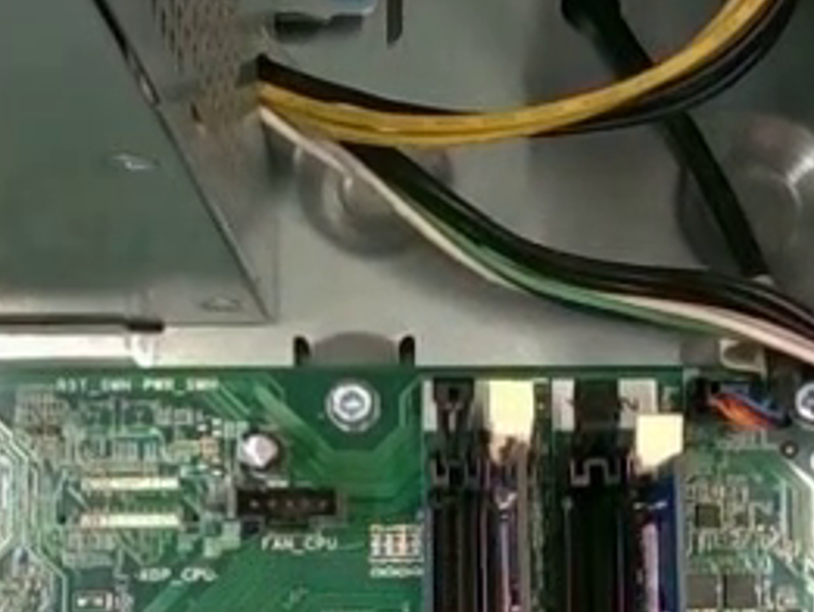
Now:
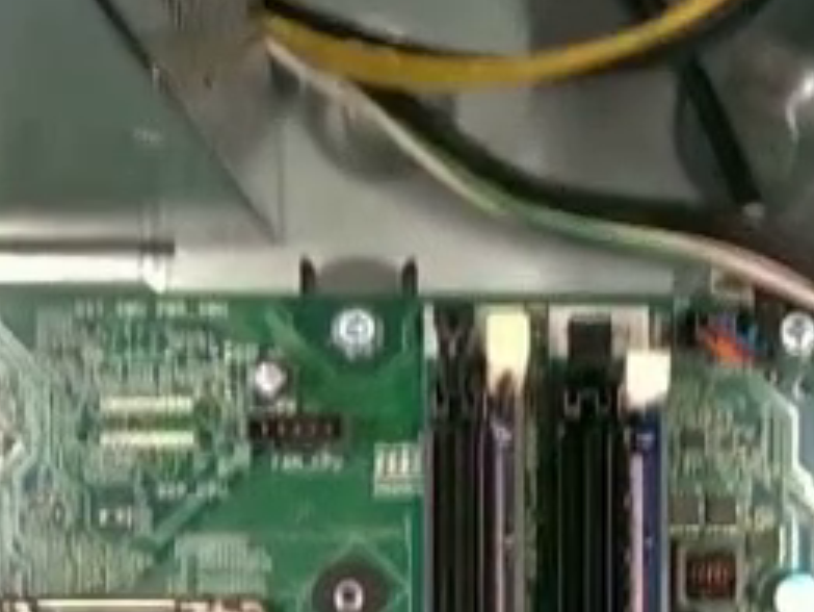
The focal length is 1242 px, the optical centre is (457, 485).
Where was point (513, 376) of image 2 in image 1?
[516, 444]
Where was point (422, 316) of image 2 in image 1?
[420, 389]
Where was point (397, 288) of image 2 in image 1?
[394, 360]
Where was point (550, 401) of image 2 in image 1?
[556, 474]
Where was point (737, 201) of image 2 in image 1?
[745, 272]
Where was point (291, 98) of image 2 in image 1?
[286, 177]
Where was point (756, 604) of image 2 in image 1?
out of view
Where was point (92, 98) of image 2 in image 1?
[66, 99]
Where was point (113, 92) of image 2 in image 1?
[88, 91]
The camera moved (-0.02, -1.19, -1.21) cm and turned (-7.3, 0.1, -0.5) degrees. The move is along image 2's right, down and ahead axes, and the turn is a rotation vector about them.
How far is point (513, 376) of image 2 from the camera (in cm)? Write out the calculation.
Match in image 1: (516, 444)
Lens distortion: small
With the camera's turn undone = (516, 444) rotated by (7.3, -0.1, 0.5) degrees = (516, 285)
Disparity in y = 285 - 376 = -91 px
Pixels from centre = 285 - 485 = -200 px
Depth = (focal length · move down - pixels from centre · move ahead) / disparity = (1242 · (-1.19) - (-200) · (-1.21)) / (-91) = (-1477.98 - 242) / (-91) = -1719.98 / (-91) = 18.9 cm
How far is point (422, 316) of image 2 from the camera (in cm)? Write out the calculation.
Match in image 1: (420, 389)
Lens distortion: small
With the camera's turn undone = (420, 389) rotated by (7.3, -0.1, 0.5) degrees = (419, 227)
Disparity in y = 227 - 316 = -89 px
Pixels from centre = 227 - 485 = -258 px
Depth = (focal length · move down - pixels from centre · move ahead) / disparity = (1242 · (-1.19) - (-258) · (-1.21)) / (-89) = (-1477.98 - 312.18) / (-89) = -1790.16 / (-89) = 20.1 cm
